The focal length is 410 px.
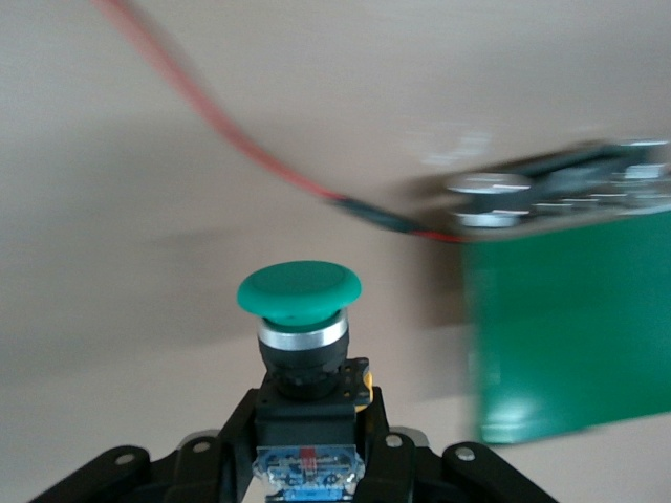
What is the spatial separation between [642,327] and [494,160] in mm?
130

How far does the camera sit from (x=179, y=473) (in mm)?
101

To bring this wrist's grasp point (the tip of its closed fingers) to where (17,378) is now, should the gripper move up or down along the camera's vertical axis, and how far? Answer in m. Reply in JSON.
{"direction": "down", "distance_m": 0.026}

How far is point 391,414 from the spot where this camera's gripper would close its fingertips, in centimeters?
19.6

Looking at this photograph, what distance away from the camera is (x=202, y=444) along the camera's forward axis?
0.115 metres

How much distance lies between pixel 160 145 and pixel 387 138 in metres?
0.133

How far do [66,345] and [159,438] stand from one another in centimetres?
10.7

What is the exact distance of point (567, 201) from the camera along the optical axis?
211 millimetres

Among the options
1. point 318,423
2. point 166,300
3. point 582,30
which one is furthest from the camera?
point 166,300

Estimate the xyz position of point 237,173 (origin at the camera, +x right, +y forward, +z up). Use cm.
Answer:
(-6.1, 24.6, 5.0)

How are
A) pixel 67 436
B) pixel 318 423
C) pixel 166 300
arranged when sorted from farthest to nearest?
pixel 67 436 > pixel 166 300 > pixel 318 423

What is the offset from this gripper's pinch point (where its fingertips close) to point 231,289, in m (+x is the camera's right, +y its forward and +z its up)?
(-0.063, 0.113, 0.039)

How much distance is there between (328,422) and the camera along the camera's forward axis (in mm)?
123

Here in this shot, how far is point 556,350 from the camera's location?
0.236 meters

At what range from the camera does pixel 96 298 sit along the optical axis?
0.270 meters

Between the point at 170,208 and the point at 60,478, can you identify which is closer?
the point at 170,208

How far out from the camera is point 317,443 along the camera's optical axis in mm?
125

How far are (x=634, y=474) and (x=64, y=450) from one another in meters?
0.529

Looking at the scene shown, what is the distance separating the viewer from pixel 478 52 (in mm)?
230

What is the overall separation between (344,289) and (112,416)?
0.284 metres

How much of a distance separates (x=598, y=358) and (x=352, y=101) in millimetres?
211

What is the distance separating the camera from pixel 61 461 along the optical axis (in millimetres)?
327

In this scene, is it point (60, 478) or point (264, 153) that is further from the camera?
point (60, 478)

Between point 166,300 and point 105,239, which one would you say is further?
point 166,300

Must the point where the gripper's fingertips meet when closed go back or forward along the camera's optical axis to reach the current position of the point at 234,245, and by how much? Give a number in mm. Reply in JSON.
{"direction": "forward", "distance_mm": 100}

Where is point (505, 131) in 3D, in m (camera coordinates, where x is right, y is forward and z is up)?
(0.103, 0.250, 0.077)

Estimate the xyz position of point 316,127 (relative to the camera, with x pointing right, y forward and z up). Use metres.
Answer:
(-0.013, 0.239, 0.076)
